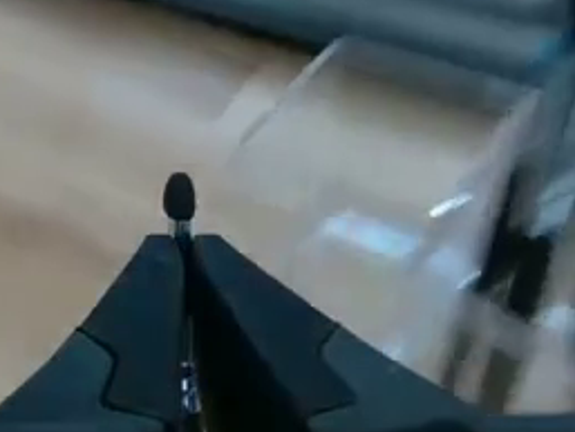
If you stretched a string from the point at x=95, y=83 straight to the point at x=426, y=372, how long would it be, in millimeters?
195 millimeters.
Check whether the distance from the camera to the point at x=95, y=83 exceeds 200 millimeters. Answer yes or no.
Yes.
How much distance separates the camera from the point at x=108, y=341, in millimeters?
71 millimeters.
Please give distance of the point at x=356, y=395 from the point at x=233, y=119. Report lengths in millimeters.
260 millimeters.
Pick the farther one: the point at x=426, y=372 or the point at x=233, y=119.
The point at x=233, y=119.
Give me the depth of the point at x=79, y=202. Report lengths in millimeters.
292 millimeters.
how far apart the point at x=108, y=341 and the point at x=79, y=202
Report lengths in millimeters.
232 millimeters.
